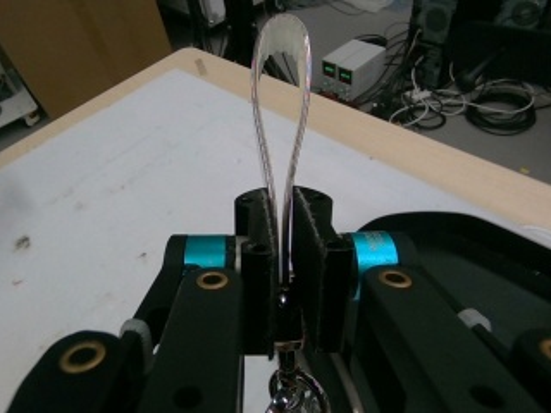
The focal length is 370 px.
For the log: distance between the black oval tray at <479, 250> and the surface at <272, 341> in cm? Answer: 29
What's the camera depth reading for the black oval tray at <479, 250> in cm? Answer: 32
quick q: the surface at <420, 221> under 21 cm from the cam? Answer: no
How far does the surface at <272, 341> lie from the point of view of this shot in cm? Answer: 9
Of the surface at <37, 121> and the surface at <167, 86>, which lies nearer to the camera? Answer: surface at <167, 86>
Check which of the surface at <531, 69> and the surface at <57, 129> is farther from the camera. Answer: surface at <57, 129>
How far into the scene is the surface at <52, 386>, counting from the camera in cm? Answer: 5
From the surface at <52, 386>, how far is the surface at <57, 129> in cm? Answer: 63
